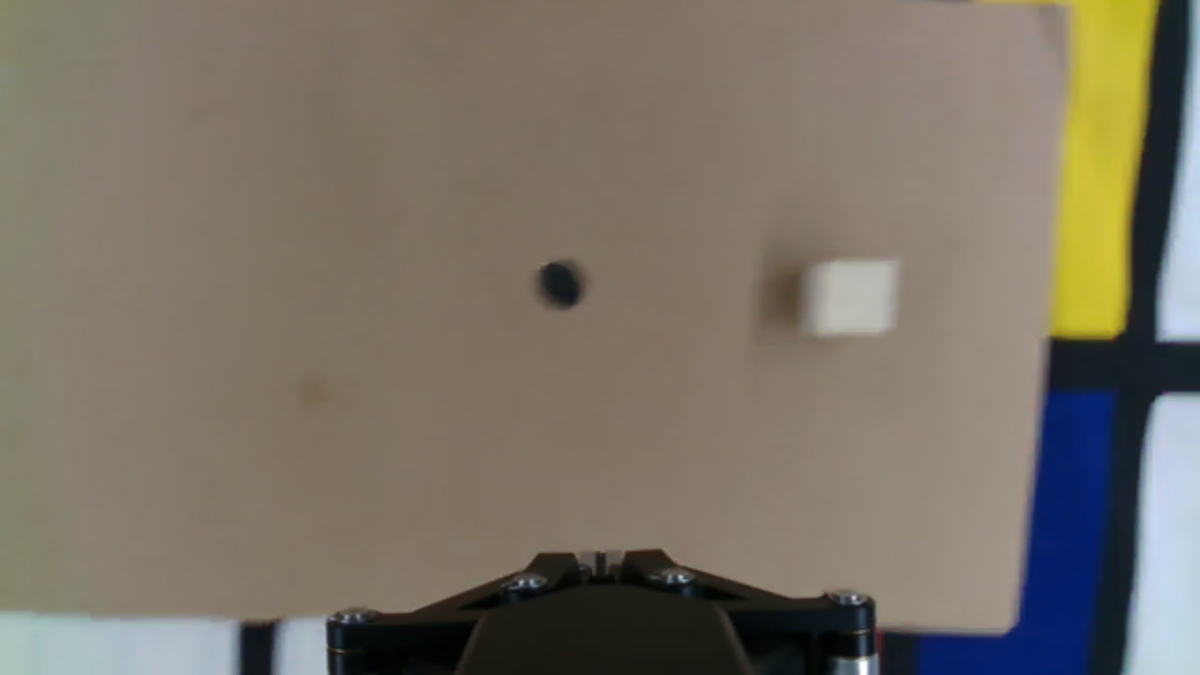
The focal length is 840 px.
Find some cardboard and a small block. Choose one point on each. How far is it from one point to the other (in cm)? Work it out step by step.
Cardboard: pixel (327, 424), depth ~ 39.6 cm
Small block: pixel (848, 293), depth ~ 37.2 cm
Offset in the image plane ~ 24.4 cm
Depth offset = 39.6 - 37.2 = 2.4 cm
Straight-line distance = sqrt(offset in the image plane**2 + depth offset**2) = sqrt(24.4**2 + 2.4**2) = 24.5 cm
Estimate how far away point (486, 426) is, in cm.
39.9
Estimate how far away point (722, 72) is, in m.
0.392
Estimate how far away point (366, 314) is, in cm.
39.4
